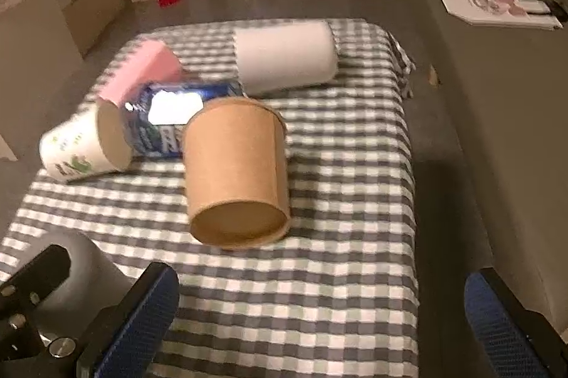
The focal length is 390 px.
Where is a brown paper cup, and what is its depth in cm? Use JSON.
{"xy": [234, 140], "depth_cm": 26.8}
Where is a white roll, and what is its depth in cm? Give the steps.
Location: (290, 56)
Edges: (236, 62), (336, 52)
Size in the image = √((336 - 236)² + (62 - 52)²) = 100 px
Physical size ≈ 10.2 cm
Depth = focal length · physical size / size in the image = 390 · 10.2 / 100 = 39.8 cm
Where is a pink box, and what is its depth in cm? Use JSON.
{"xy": [151, 64], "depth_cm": 38.9}
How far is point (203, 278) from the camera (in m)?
0.28
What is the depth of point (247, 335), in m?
0.25
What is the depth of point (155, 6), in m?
1.79
